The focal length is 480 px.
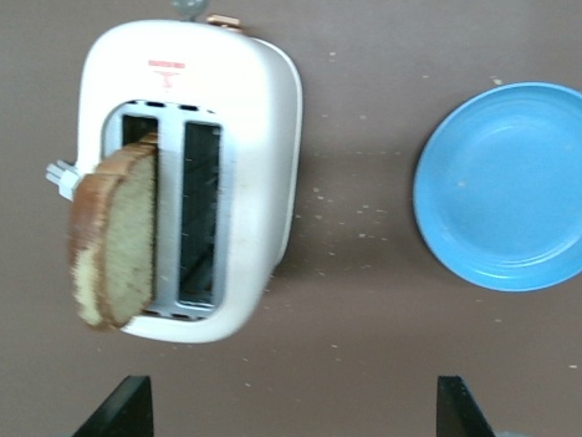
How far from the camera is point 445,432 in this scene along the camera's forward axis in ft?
0.447

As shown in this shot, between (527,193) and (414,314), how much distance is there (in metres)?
0.167

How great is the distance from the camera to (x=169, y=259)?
0.341 meters

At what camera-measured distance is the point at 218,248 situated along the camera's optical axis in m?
0.336

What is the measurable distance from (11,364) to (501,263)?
546 mm

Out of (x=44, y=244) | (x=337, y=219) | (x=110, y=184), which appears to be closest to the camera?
(x=110, y=184)

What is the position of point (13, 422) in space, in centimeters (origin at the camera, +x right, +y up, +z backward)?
(-32.3, -23.7, -59.0)

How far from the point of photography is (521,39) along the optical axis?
41.7 cm

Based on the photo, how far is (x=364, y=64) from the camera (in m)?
0.439

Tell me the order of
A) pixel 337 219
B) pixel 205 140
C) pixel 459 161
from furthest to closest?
pixel 337 219 → pixel 459 161 → pixel 205 140

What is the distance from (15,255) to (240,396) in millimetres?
285

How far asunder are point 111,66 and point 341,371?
0.381 metres

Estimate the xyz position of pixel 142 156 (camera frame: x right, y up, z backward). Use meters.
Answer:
(-0.092, 0.039, -0.306)

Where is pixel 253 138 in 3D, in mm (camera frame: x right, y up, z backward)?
(-24, 51, -311)

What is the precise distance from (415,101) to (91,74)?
10.94 inches

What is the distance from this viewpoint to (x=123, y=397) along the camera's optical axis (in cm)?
13.8

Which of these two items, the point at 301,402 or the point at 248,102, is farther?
the point at 301,402

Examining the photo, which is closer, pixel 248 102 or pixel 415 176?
pixel 248 102

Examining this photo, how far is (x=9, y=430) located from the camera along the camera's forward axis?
593 millimetres

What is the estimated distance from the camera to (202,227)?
36.3cm

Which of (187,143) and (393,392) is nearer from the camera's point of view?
(187,143)

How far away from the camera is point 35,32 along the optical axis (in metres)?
0.465

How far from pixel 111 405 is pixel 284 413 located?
0.450 metres
